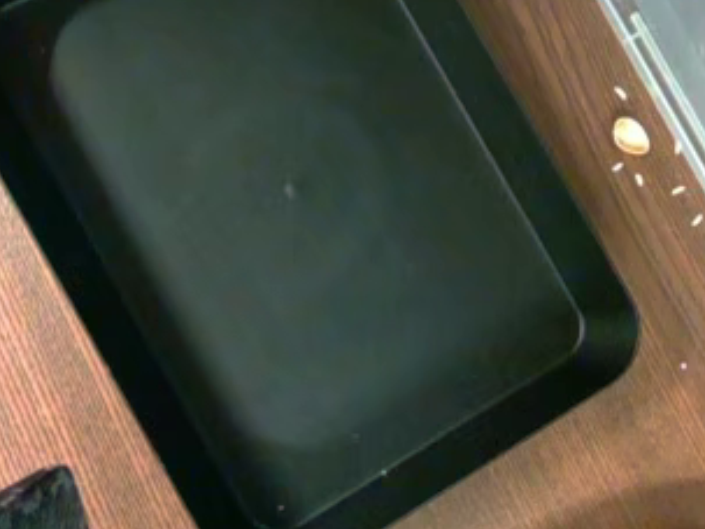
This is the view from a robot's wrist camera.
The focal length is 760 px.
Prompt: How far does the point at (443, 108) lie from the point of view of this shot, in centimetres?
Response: 34.2 cm

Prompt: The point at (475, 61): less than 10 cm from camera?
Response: no

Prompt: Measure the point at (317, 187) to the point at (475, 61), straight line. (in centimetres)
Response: 8.8 cm

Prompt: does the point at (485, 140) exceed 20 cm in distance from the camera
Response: yes

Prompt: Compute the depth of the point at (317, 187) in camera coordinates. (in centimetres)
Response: 33.6 cm

